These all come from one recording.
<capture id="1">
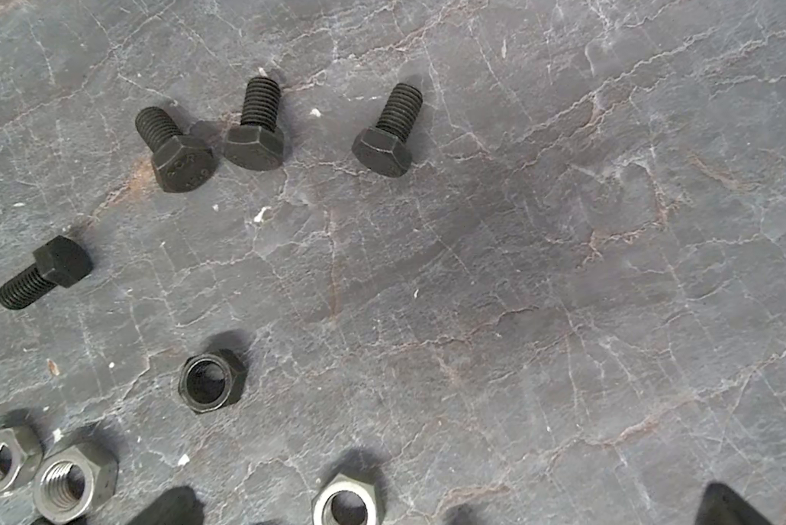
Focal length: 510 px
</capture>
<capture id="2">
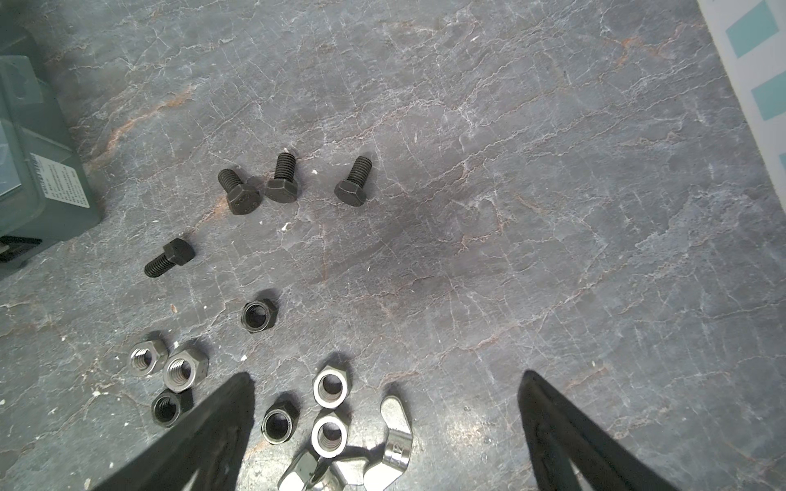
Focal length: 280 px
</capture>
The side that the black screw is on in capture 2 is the left.
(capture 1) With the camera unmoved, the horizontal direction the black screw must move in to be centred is right.
